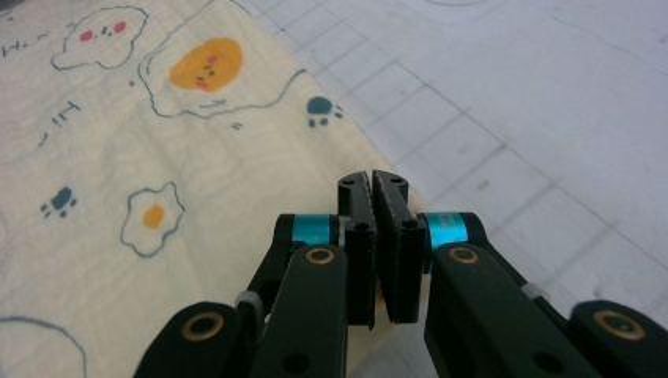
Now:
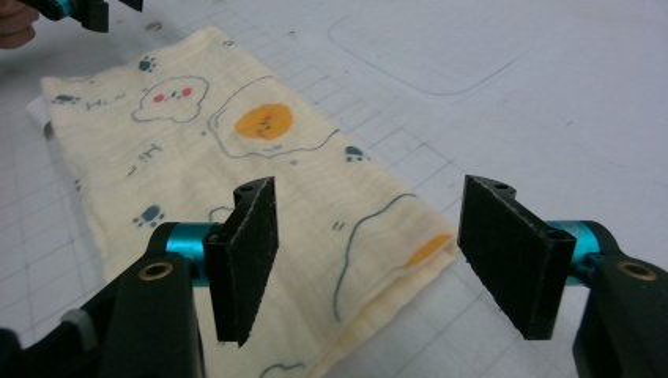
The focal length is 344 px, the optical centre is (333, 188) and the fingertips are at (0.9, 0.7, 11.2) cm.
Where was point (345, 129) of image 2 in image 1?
[317, 68]
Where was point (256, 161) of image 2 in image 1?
[190, 123]
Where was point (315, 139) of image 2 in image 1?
[270, 89]
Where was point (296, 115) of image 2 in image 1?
[248, 54]
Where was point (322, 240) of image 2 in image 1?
[264, 243]
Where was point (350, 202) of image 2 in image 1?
[309, 192]
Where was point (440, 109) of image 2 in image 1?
[454, 28]
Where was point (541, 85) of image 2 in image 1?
out of view
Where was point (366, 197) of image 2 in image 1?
[330, 184]
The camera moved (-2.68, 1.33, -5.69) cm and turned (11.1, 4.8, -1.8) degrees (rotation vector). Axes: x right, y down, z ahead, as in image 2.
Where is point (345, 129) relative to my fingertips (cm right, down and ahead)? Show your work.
Match in image 1: (317, 68)
Lens distortion: small
Corrected for the turn = (317, 68) rotated by (-11.1, -4.8, 1.8) degrees = (292, 137)
Parallax in x = 292 - 345 = -53 px
Pixels from centre = 292 - 333 = -41 px
Depth = (focal length * move right - pixels from centre * move ahead) / parallax = (344 * (-2.68) - (-41) * (-5.69)) / (-53) = (-921.92 - 233.29) / (-53) = -1155.21 / (-53) = 21.8 cm
Right of the camera = (x - centre x) * depth / focal length = (345 - 333) * 21.8 / 344 = 0.8 cm
Down from the camera = (y - centre y) * depth / focal length = (129 - 188) * 21.8 / 344 = -3.7 cm
From the fingertips = (right, down, depth) - fingertips = (0.8, -3.7, 21.8) - (0.9, 0.7, 11.2) = (-0.1, -4.4, 10.6) cm
Between the fingers? no
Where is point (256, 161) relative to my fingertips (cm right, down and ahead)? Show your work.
Match in image 1: (190, 123)
Lens distortion: small
Corrected for the turn = (190, 123) rotated by (-11.1, -4.8, 1.8) degrees = (159, 184)
Parallax in x = 159 - 256 = -97 px
Pixels from centre = 159 - 333 = -174 px
Depth = (focal length * move right - pixels from centre * move ahead) / parallax = (344 * (-2.68) - (-174) * (-5.69)) / (-97) = (-921.92 - 990.06) / (-97) = -1911.98 / (-97) = 19.7 cm
Right of the camera = (x - centre x) * depth / focal length = (256 - 333) * 19.7 / 344 = -4.4 cm
Down from the camera = (y - centre y) * depth / focal length = (161 - 188) * 19.7 / 344 = -1.5 cm
From the fingertips = (right, down, depth) - fingertips = (-4.4, -1.5, 19.7) - (0.9, 0.7, 11.2) = (-5.3, -2.2, 8.5) cm
Between the fingers? no
